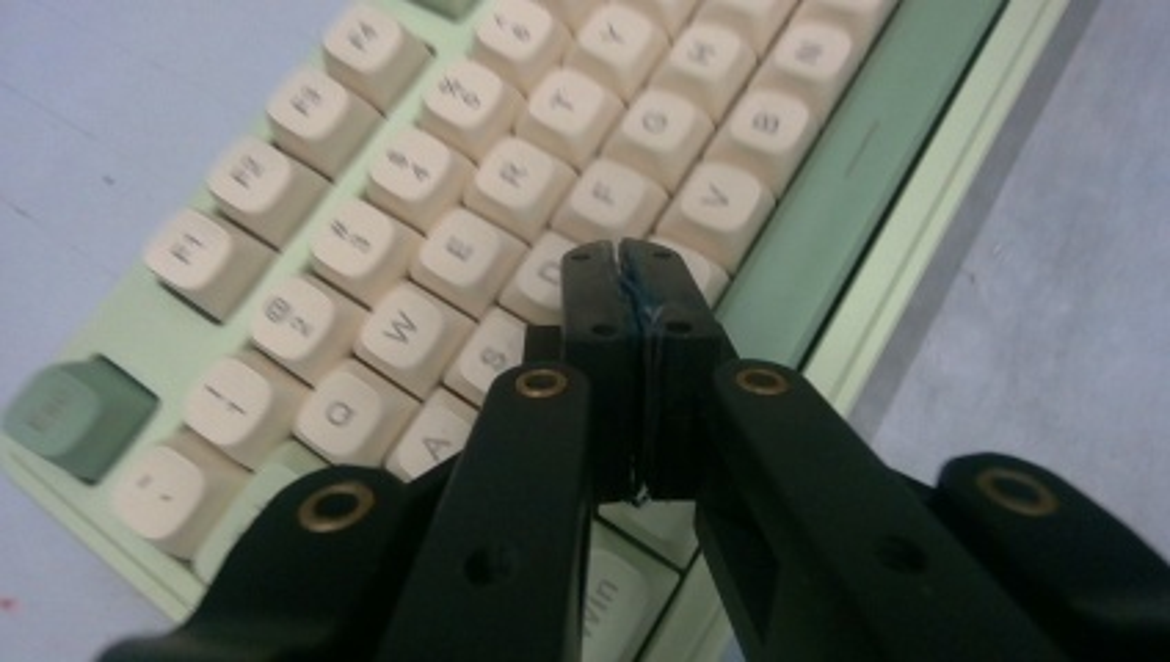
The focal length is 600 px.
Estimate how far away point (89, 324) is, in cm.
12.5
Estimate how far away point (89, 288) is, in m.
0.166
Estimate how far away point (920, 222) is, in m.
0.115
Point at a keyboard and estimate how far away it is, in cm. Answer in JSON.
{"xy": [415, 177], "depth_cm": 11.9}
